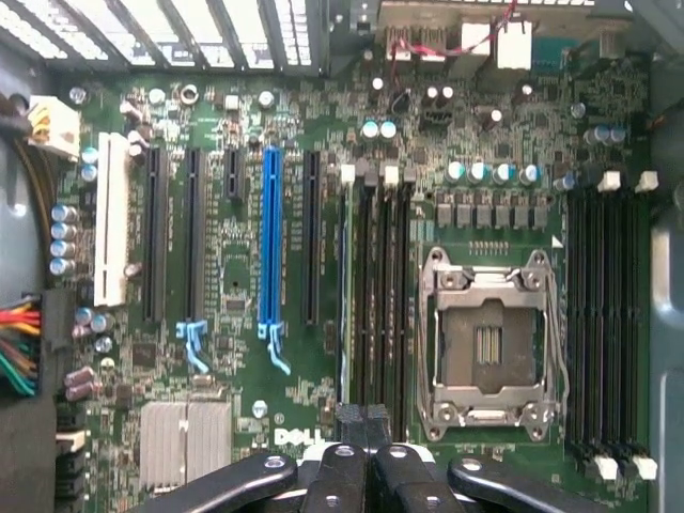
depth of the spot at (x=207, y=328)
In centimeters, please. -> 22.6
What's the 3D distance the ram seen at (x=344, y=290) to the spot at (x=39, y=64)? In centimeters, please. -> 19.8
what depth is the ram seen at (x=344, y=290) at
In centimeters, please. -> 22.4
depth from camera for the spot at (x=655, y=92)
In centimeters, please. -> 23.2
